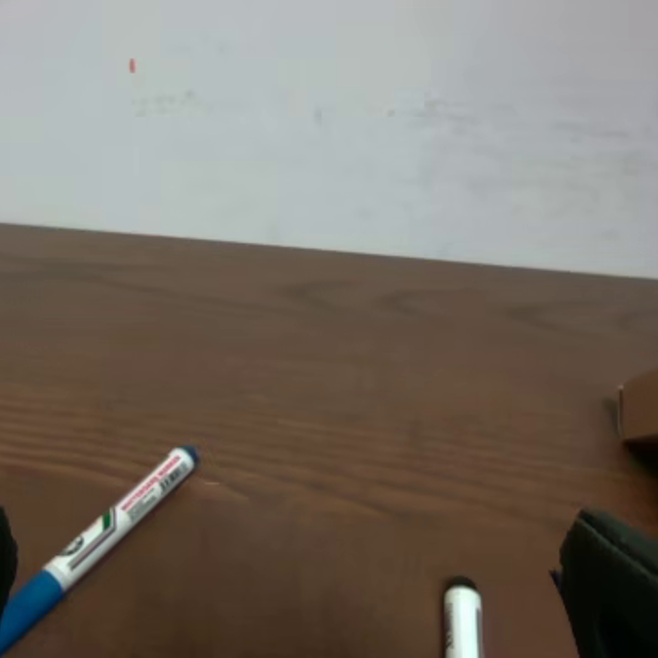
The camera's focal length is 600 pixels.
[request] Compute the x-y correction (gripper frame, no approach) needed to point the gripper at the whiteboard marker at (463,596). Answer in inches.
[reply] 3.1 in right, 5.8 in down.
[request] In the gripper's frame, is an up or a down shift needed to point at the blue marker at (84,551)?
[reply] Down.
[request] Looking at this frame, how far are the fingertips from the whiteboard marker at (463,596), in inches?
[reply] Approximately 7.9 in.
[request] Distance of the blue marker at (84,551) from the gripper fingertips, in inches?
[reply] Approximately 8.4 in.
